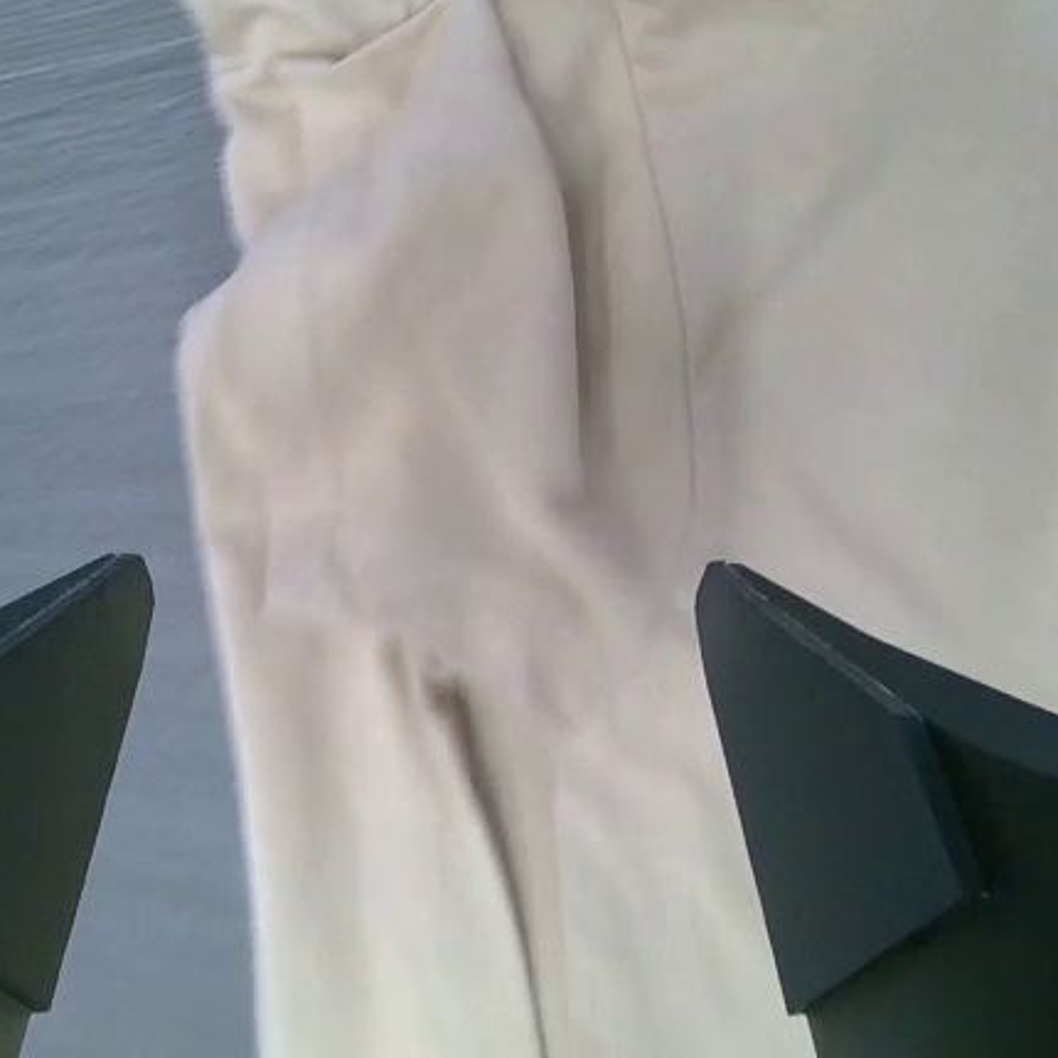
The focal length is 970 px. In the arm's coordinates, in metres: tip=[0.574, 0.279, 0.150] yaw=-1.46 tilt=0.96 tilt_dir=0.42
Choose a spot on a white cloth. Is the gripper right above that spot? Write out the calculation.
White cloth: at (668, 202)
Where the gripper would land: (597, 544)
Gap right in the picture ~ 0.019 m
Gap up in the picture ~ 0.088 m
Picture right, in the arm's axes = (cos(yaw), sin(yaw)) = (cos(-1.46), sin(-1.46)) = (0.111, -0.994)
Picture up, in the arm's axes = (-sin(yaw), cos(yaw)) = (0.994, 0.111)
Move = gap right * picture right + gap up * picture up = 0.019 * (0.111, -0.994) + 0.088 * (0.994, 0.111) = (0.090, -0.009) m
Target = tip + move = (0.574, 0.279) + (0.090, -0.009) = (0.664, 0.270) m
Distance to move = sqrt(0.090**2 + (-0.009)**2) = 0.090 m
Lined up (within 0.02 m)? 0.090 >= 0.02, so no
